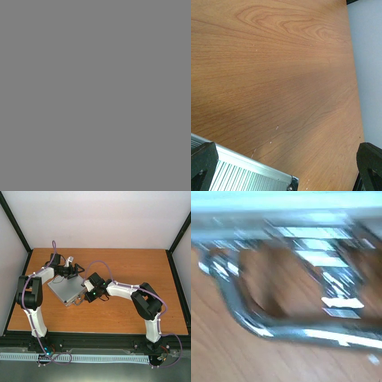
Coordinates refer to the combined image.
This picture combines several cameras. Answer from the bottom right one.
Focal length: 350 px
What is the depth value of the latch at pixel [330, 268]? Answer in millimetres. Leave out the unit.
117
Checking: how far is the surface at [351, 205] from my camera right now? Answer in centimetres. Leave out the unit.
7.9
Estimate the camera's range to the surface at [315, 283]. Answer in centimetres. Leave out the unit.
14.7
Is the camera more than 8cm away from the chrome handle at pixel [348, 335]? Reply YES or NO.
YES
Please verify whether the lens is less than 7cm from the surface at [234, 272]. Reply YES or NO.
NO
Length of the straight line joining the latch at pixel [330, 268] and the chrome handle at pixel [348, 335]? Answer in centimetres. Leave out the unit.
2.8
